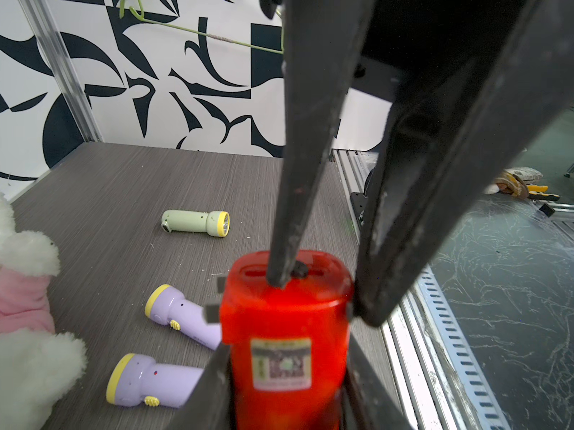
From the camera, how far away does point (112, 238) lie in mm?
448

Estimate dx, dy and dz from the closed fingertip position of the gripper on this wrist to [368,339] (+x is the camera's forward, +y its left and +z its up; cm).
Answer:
(27.2, -12.3, -12.7)

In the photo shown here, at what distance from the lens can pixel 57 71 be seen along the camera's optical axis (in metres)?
0.588

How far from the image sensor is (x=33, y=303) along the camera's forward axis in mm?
279

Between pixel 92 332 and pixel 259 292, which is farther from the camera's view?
pixel 92 332

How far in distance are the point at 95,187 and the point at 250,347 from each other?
25.64 inches

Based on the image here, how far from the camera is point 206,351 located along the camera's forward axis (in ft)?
1.090

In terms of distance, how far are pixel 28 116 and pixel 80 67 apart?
0.572ft

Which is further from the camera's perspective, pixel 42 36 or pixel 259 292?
pixel 42 36

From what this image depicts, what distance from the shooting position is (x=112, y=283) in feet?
1.267

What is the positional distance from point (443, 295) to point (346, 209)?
24.4cm

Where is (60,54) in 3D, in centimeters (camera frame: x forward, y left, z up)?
(57.3, 56.2, 37.1)

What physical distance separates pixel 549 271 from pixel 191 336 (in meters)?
0.681

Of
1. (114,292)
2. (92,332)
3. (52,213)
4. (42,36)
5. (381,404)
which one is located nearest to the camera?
(381,404)

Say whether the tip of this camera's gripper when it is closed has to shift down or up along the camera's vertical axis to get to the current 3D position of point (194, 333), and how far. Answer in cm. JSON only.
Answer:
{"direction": "down", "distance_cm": 9.7}

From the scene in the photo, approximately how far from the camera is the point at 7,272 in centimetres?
26.2

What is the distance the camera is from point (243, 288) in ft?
0.215

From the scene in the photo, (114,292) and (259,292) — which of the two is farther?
(114,292)

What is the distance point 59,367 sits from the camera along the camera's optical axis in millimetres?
243

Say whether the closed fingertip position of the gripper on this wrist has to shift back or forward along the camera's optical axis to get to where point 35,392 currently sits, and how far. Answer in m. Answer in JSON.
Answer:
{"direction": "forward", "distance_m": 0.129}

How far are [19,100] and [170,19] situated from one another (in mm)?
374

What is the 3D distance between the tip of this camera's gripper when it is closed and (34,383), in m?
0.289

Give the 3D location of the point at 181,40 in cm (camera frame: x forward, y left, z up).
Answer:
(57.8, 26.2, 40.6)

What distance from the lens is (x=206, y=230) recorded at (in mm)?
463

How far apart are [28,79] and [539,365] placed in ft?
3.591

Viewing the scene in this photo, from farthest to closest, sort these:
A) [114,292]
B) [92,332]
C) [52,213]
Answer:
1. [52,213]
2. [114,292]
3. [92,332]

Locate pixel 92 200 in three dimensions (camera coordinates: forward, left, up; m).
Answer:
(0.512, 0.422, 0.029)
